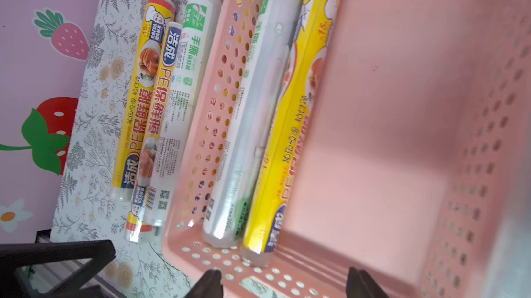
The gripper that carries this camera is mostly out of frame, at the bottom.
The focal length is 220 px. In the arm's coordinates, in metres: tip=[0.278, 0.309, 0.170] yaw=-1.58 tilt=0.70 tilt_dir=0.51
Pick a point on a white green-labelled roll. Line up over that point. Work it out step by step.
White green-labelled roll: at (198, 18)
Going straight down, the gripper lands at: (338, 229)
Gap right in the image: about -0.175 m
Gap up in the image: about 0.257 m
Image right, in the arm's axes = (cos(yaw), sin(yaw)) = (cos(-1.58), sin(-1.58)) = (-0.009, -1.000)
Image up, in the arm's axes = (-sin(yaw), cos(yaw)) = (1.000, -0.009)
Move = gap right * image right + gap up * image up = -0.175 * (-0.009, -1.000) + 0.257 * (1.000, -0.009) = (0.259, 0.173) m
Goal = tip + move = (0.278, 0.309) + (0.259, 0.173) = (0.537, 0.482) m
Length of the move = sqrt(0.259^2 + 0.173^2) = 0.311 m
Lined up before the move (within 0.02 m)? 0.311 >= 0.02, so no
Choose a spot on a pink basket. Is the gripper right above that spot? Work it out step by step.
Pink basket: at (444, 40)
Going straight down, the gripper lands at: (338, 229)
Gap right in the image: about 0.109 m
Gap up in the image: about 0.180 m
Image right, in the arm's axes = (cos(yaw), sin(yaw)) = (cos(-1.58), sin(-1.58)) = (-0.009, -1.000)
Image up, in the arm's axes = (-sin(yaw), cos(yaw)) = (1.000, -0.009)
Move = gap right * image right + gap up * image up = 0.109 * (-0.009, -1.000) + 0.180 * (1.000, -0.009) = (0.179, -0.111) m
Goal = tip + move = (0.278, 0.309) + (0.179, -0.111) = (0.457, 0.198) m
Length of the move = sqrt(0.179^2 + (-0.111)^2) = 0.211 m
Lined up (within 0.02 m)? 0.211 >= 0.02, so no
